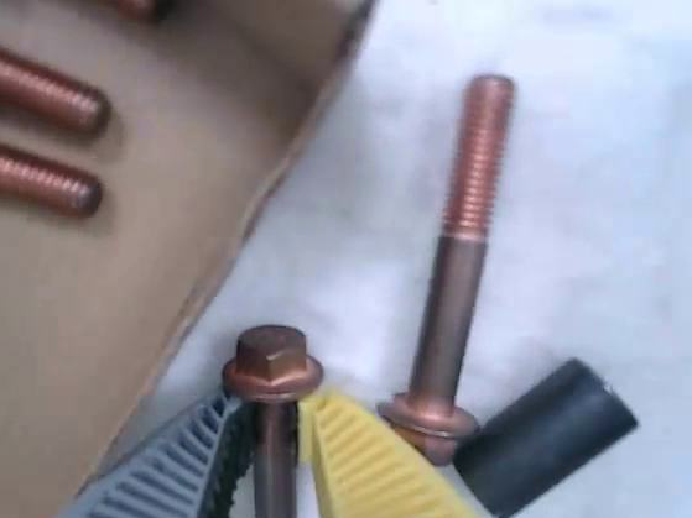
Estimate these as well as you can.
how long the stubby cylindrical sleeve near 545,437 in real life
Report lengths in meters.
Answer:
0.041 meters.
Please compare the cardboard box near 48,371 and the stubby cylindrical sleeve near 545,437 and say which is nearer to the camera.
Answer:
Pretty sure it's the stubby cylindrical sleeve.
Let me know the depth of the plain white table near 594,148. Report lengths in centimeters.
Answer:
That's 12.1 centimeters.
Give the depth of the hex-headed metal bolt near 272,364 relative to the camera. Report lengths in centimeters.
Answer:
It's about 11.7 centimeters away.
